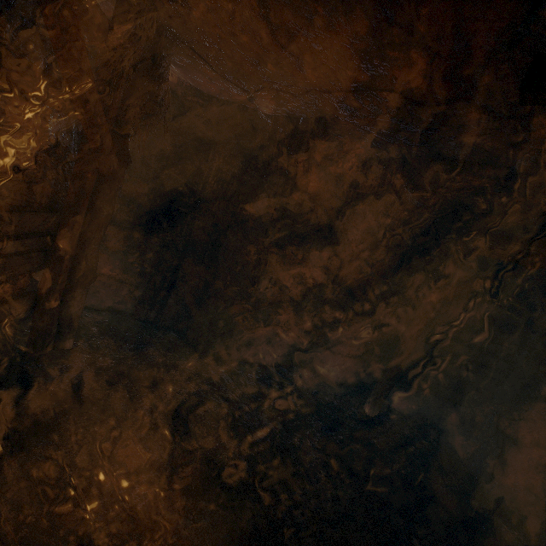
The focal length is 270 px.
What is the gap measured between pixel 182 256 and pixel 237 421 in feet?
10.7

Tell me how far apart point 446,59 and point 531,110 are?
880mm

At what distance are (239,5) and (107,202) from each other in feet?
8.68

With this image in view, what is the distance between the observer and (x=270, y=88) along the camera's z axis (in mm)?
3635

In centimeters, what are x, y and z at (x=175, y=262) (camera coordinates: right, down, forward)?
(-200, -22, 558)

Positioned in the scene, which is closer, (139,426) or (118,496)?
(118,496)

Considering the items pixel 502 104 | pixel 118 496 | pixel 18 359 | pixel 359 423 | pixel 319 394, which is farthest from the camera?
pixel 319 394

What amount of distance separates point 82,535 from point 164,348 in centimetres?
293

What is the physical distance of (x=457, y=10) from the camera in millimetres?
1592

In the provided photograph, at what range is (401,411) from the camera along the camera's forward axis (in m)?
6.36

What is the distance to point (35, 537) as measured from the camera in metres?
2.07

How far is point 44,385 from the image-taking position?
3.34m

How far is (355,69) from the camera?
97.2 inches

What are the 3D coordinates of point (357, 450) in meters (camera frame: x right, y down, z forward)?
(1.38, 2.92, 4.48)

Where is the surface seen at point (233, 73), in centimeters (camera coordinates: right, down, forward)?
(-53, -265, 363)

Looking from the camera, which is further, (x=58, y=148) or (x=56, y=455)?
(x=58, y=148)

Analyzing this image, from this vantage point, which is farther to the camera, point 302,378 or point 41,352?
point 302,378

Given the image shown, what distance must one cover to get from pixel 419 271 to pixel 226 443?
4.53m

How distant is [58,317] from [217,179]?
11.1ft

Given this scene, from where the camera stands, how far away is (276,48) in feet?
8.85

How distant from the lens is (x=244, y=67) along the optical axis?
3.31 m

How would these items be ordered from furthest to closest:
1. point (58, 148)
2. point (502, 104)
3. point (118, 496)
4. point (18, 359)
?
point (18, 359)
point (58, 148)
point (118, 496)
point (502, 104)

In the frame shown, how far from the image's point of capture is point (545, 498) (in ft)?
14.4
